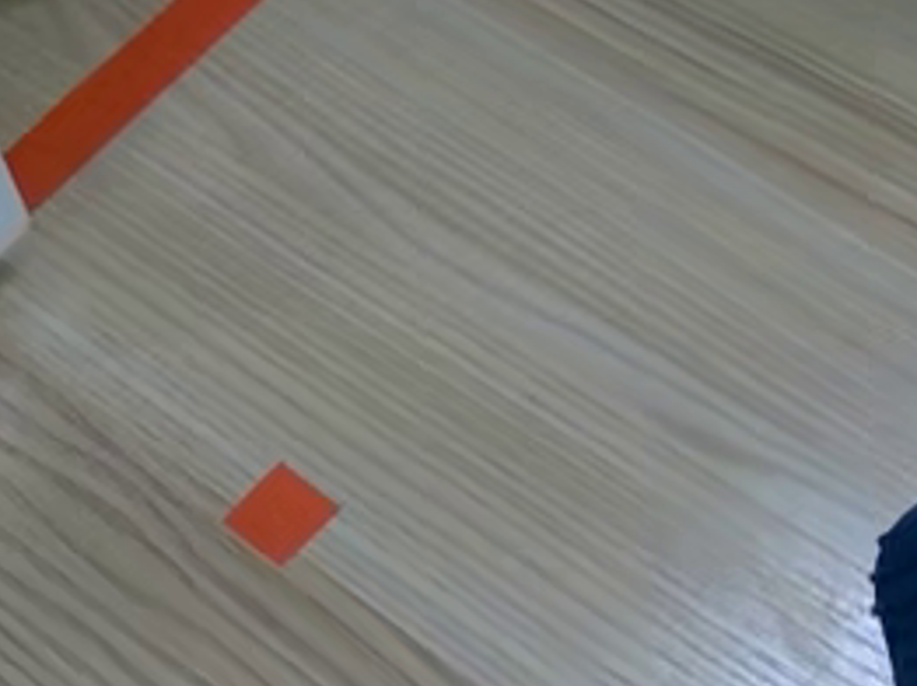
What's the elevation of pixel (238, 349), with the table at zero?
Its height is 0.0 centimetres.
